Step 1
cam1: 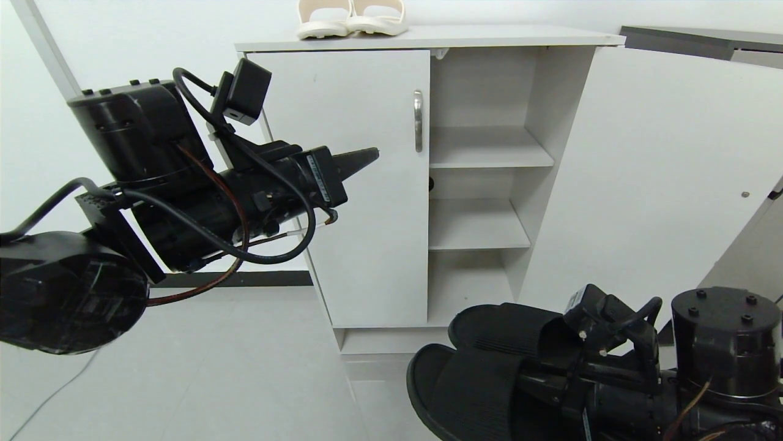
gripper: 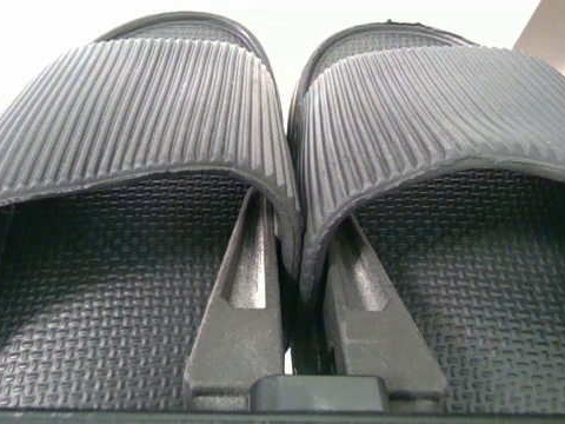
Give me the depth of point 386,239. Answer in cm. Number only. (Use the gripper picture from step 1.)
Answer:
11.8
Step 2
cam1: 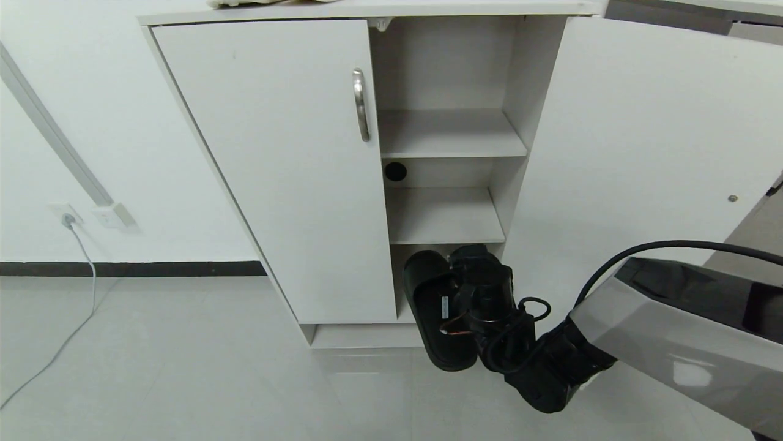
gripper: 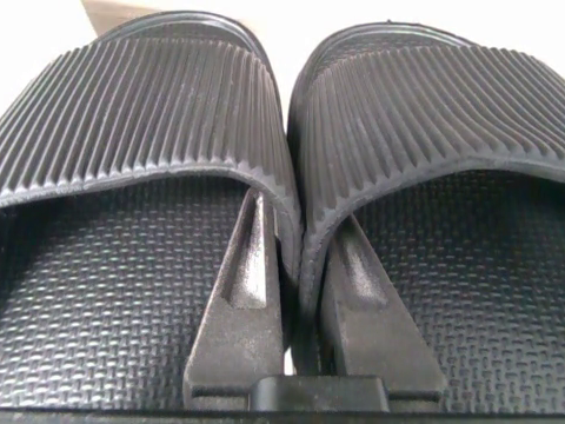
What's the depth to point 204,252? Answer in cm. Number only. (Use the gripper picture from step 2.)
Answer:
10.6
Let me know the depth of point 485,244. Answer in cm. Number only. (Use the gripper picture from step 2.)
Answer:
11.0
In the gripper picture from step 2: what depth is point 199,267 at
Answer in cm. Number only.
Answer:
10.3
